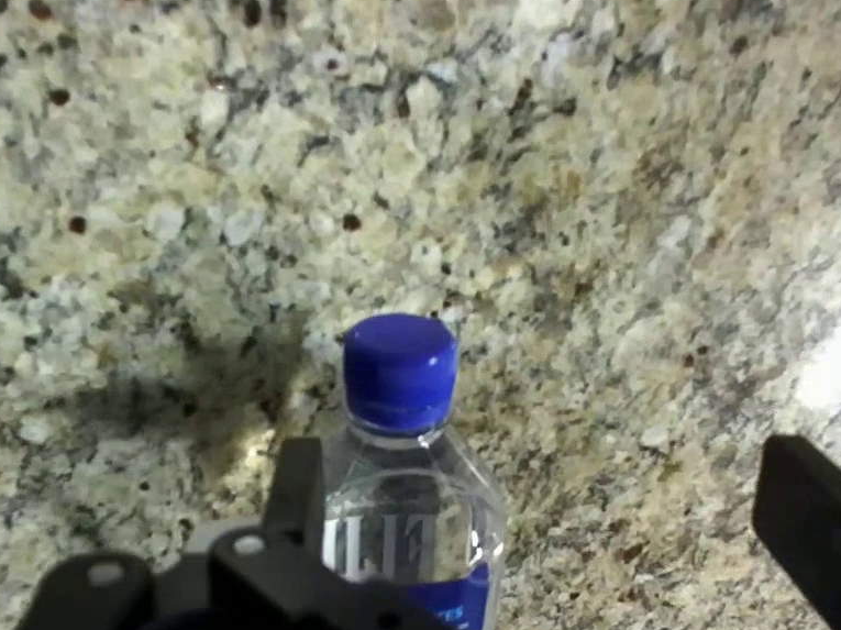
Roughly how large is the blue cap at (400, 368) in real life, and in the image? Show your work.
Actual size ≈ 3.3 cm
Edge pixels: (400, 313), (400, 432)
Size in the image = 432 − 313 = 119 px
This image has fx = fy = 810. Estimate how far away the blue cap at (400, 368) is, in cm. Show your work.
Depth = focal length × actual size ÷ size in the image = 810 × 3.3 ÷ 119 = 22.5 cm
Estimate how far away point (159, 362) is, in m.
0.243
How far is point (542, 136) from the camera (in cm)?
22.6
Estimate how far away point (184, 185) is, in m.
0.219
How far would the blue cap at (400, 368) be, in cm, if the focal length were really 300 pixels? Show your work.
Depth = focal length × actual size ÷ size in the image = 300 × 3.3 ÷ 119 = 8.3 cm
